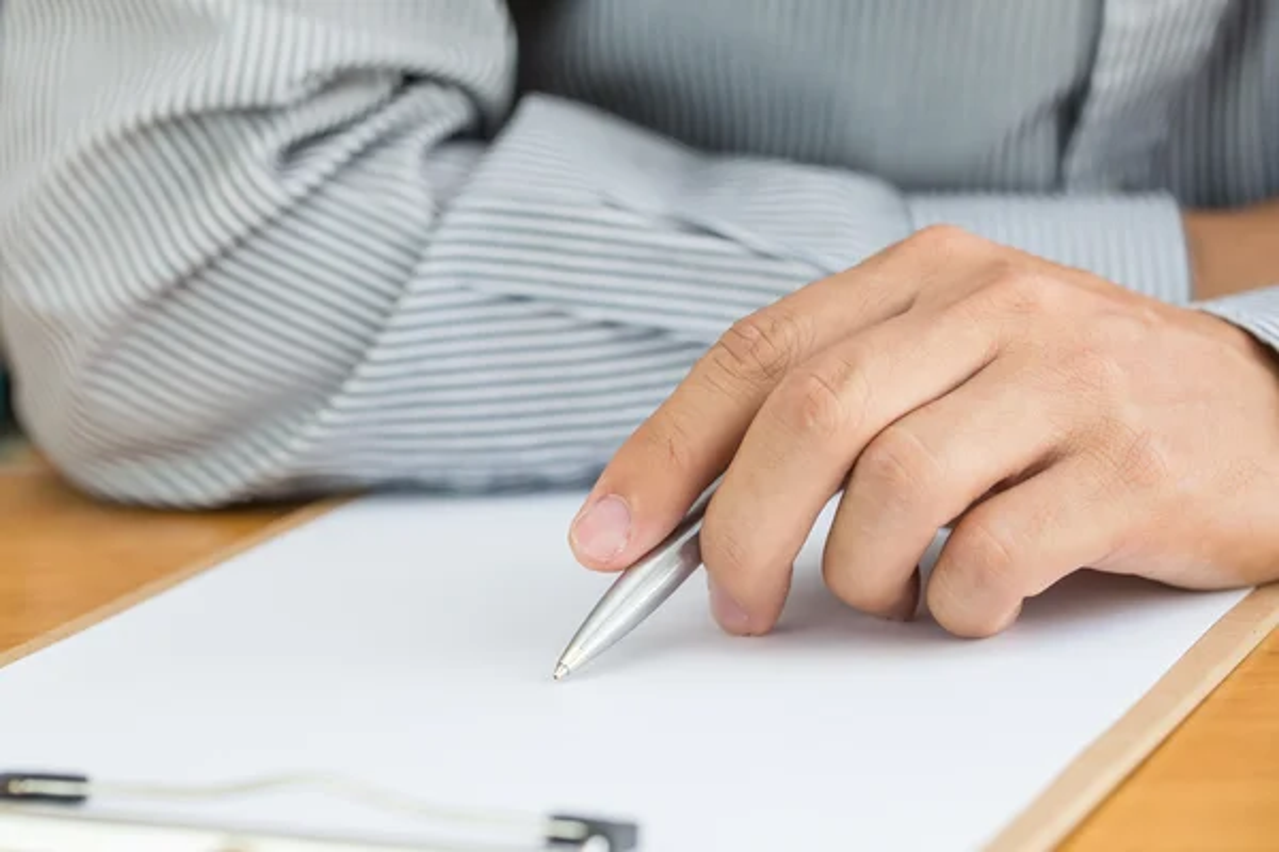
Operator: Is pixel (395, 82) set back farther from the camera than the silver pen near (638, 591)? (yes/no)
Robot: yes
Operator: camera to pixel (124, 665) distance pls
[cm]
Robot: Looks like 48.9 cm.
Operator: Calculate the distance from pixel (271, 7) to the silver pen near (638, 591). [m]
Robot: Approximately 0.199 m.
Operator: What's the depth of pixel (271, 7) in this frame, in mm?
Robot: Depth: 606 mm.
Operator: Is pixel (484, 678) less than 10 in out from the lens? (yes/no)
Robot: no
